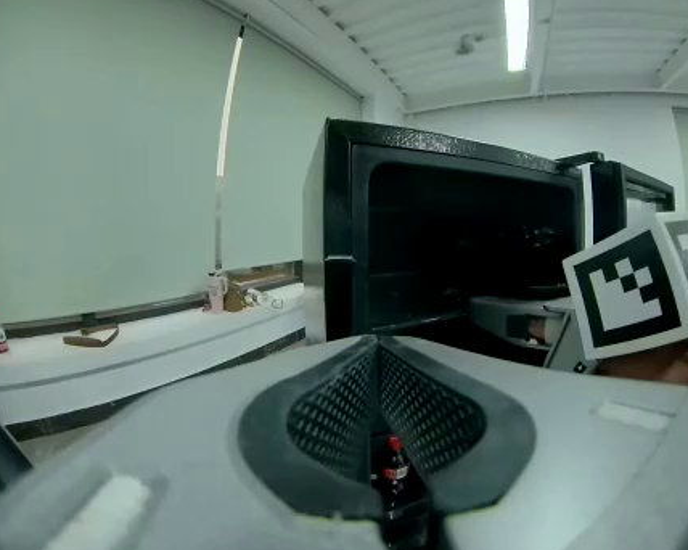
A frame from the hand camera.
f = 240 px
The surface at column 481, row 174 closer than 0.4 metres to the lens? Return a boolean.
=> True
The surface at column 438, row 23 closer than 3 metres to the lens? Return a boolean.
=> True
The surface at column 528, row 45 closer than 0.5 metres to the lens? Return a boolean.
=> False
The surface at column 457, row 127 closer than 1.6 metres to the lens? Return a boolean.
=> False
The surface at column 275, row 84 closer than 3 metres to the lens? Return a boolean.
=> True
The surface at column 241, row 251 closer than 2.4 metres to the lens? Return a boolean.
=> True
